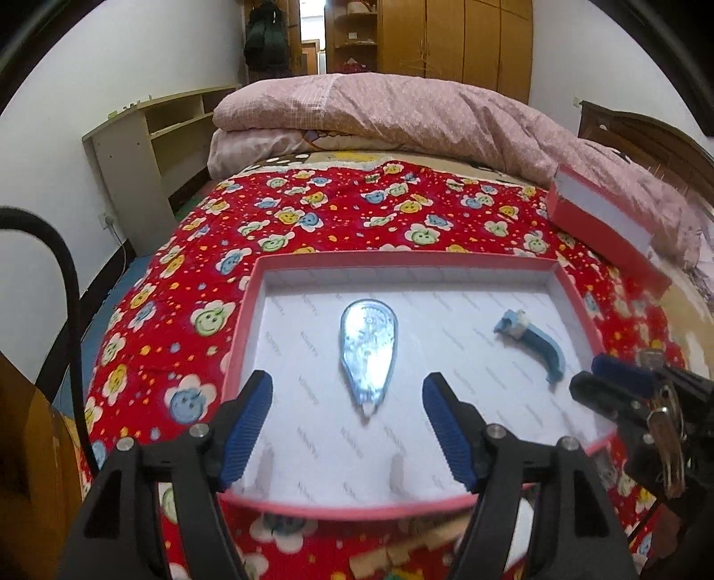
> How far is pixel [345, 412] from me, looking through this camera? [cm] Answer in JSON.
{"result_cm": 16.4}
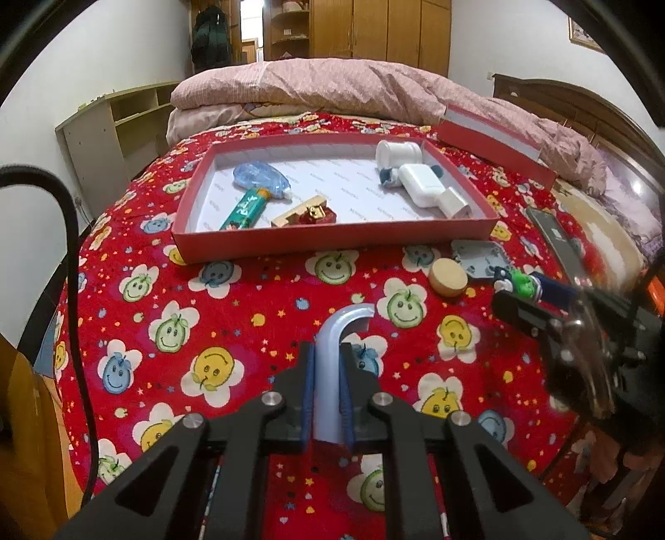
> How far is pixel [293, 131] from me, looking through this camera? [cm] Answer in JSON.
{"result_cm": 41.6}
